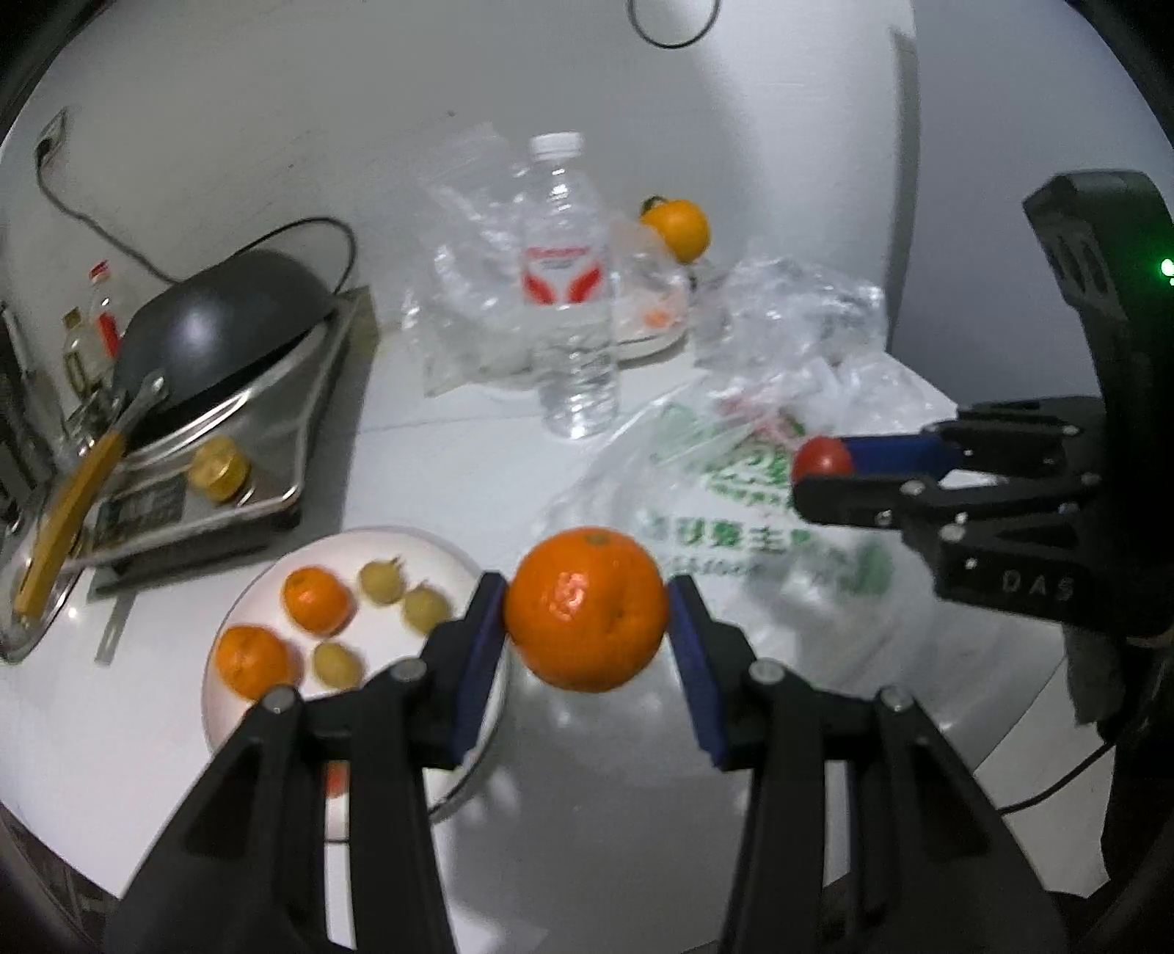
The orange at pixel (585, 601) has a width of 4.0 centimetres.
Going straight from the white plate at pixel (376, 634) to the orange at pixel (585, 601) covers 17.3 centimetres.
